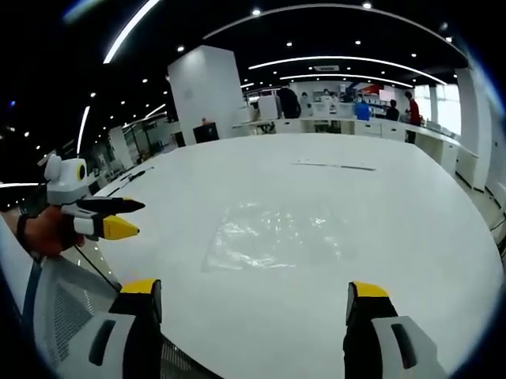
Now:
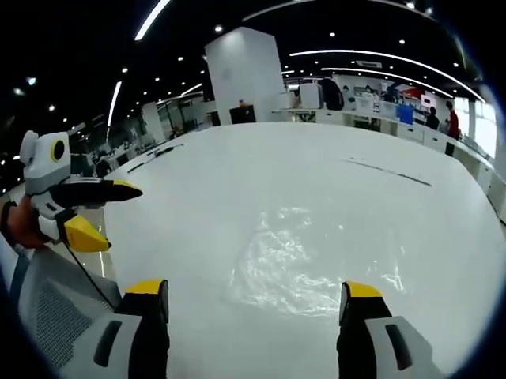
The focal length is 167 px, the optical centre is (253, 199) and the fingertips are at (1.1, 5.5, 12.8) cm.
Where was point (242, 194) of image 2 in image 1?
[211, 201]
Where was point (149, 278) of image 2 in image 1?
[142, 278]
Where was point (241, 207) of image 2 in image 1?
[212, 211]
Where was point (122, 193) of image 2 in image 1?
[129, 207]
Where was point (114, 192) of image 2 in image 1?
[123, 206]
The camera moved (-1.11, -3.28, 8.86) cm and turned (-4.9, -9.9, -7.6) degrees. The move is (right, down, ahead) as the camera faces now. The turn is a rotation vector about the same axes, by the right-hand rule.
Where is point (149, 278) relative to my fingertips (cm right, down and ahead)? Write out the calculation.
In image 1: (142, 278)
Lens distortion: too large to triangulate
Depth ≈ 19.3 cm
Right of the camera ≈ -15.5 cm
Down from the camera ≈ 11.7 cm
Offset = (right, down, depth) − fingertips = (-15.5, 11.7, 19.3) − (1.1, 5.5, 12.8) = (-16.6, 6.2, 6.5) cm
Between the fingers? no
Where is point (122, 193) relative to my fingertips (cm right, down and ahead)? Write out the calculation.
In image 1: (129, 207)
Lens distortion: too large to triangulate
Depth ≈ 17.9 cm
Right of the camera ≈ -18.3 cm
Down from the camera ≈ -0.8 cm
Offset = (right, down, depth) − fingertips = (-18.3, -0.8, 17.9) − (1.1, 5.5, 12.8) = (-19.4, -6.3, 5.1) cm
Between the fingers? no
